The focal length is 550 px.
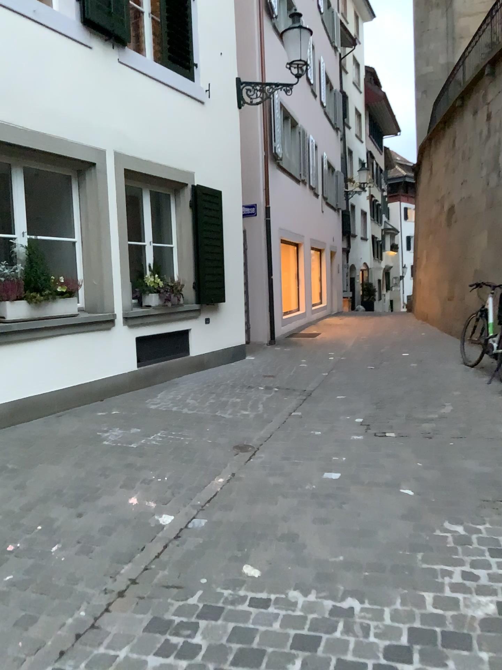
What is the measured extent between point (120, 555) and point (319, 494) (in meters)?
1.18

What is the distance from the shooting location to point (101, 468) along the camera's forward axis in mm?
3727

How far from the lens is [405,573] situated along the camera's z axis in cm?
232

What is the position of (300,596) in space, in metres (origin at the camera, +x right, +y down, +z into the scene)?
(0.20, 1.08, 2.22)

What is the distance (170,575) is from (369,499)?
1.21 m

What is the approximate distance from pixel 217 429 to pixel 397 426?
1.48 m

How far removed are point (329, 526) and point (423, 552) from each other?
501 mm

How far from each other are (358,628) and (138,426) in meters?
3.02

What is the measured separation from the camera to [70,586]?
2.40 meters

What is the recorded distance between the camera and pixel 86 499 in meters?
3.24

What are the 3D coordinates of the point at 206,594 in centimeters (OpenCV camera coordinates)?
(-18, 110, 230)

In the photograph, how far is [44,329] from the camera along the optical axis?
16.3 ft

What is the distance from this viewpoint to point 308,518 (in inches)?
115

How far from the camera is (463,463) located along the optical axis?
3.53 m

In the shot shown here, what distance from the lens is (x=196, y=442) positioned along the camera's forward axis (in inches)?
170

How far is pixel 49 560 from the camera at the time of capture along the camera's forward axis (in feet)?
8.55

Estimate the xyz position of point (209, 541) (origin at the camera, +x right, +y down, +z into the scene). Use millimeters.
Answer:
(-202, 1062, 2748)
